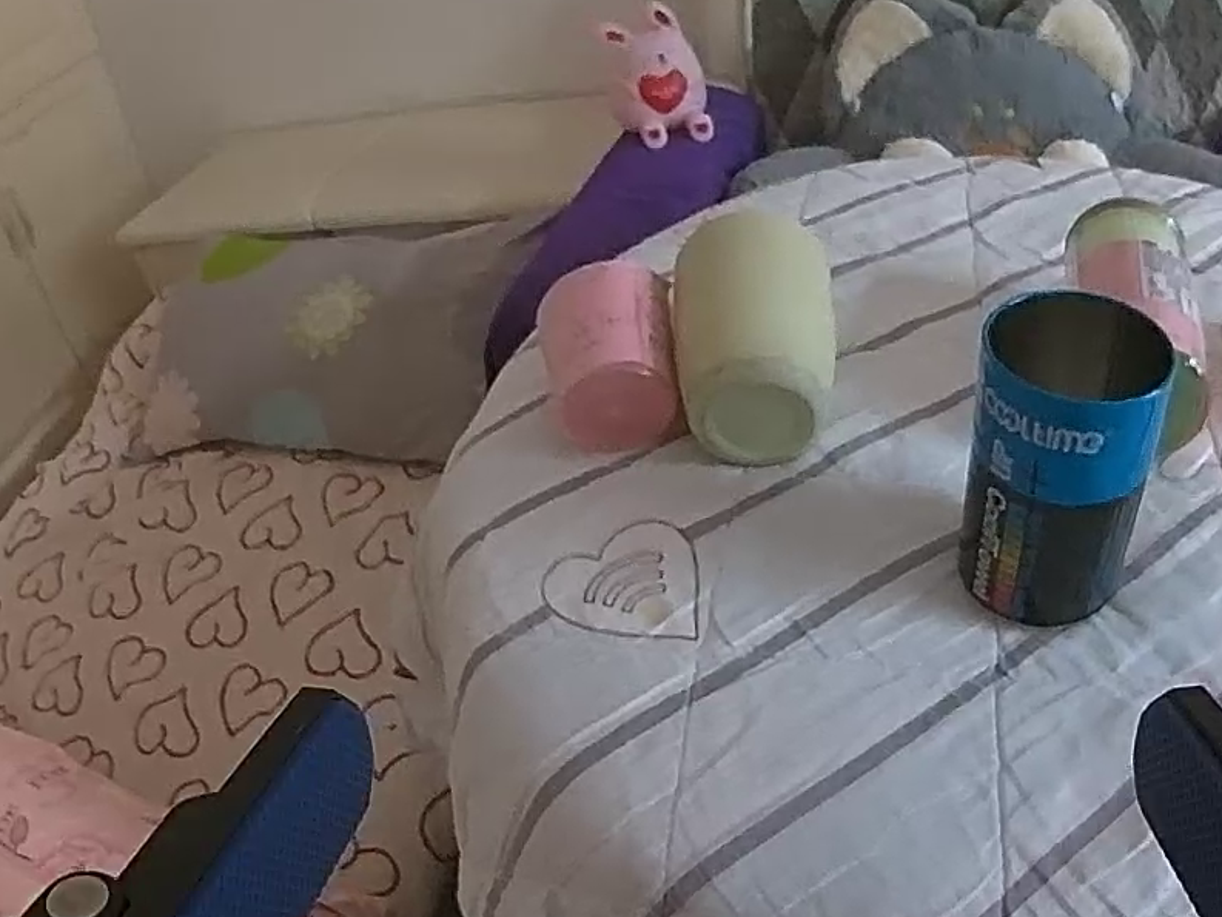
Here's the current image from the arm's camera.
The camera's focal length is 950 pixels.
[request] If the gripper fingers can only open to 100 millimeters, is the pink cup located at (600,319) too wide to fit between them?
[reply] No
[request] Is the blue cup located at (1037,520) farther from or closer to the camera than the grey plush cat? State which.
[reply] Closer
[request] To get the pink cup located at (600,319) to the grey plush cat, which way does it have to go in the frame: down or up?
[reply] Up
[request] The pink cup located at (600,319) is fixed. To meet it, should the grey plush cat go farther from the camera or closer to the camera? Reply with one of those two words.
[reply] Closer
